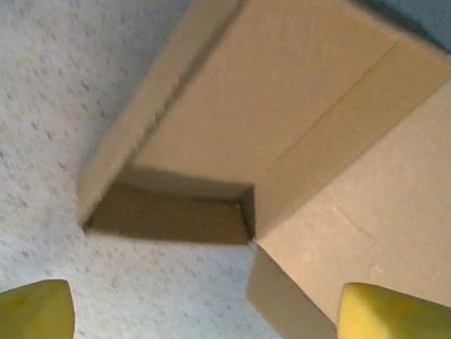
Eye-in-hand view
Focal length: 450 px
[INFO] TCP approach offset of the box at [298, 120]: 9 inches
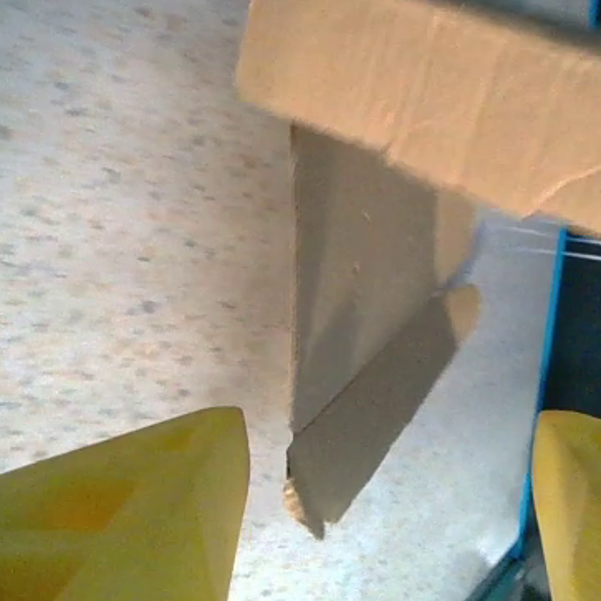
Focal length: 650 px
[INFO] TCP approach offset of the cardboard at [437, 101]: 3 inches
